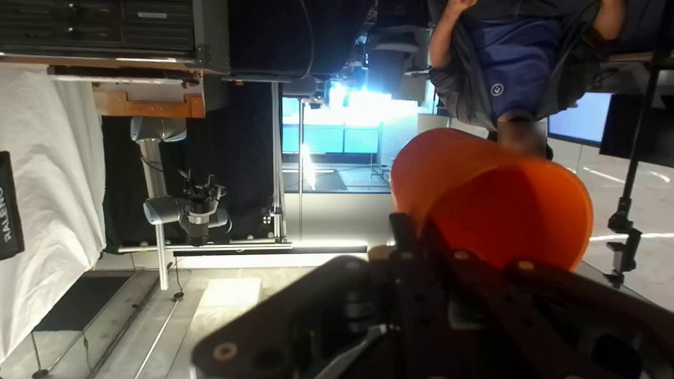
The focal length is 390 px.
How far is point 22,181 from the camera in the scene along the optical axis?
5.975ft

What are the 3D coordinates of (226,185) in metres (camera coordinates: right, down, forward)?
(-0.736, -0.045, 2.536)

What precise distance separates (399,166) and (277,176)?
7.993 ft

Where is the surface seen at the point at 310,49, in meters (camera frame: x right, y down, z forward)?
(-0.122, -0.623, 1.686)

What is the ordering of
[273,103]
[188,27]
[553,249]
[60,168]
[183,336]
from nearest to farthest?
[553,249] < [188,27] < [60,168] < [273,103] < [183,336]

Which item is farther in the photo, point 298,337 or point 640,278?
point 640,278

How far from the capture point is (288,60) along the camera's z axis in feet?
5.575

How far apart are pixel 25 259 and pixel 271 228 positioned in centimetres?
135.6

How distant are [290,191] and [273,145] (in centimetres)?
242.0

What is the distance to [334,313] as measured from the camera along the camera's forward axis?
118 millimetres

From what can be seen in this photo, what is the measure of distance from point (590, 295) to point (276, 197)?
8.410 ft

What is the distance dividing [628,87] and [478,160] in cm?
248.7

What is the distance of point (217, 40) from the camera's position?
1.451 metres

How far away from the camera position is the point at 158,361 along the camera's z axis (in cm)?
341.9

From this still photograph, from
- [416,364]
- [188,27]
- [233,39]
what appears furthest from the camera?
[233,39]

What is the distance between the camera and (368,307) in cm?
12.3

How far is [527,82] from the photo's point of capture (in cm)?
150.0

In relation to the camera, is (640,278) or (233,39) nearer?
(233,39)

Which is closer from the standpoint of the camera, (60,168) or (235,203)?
(60,168)

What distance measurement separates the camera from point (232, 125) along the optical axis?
2416 mm

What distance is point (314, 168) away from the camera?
5382mm

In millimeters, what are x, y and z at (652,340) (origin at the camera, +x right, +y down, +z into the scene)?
(74, 35, 92)

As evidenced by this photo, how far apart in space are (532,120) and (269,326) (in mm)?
1710
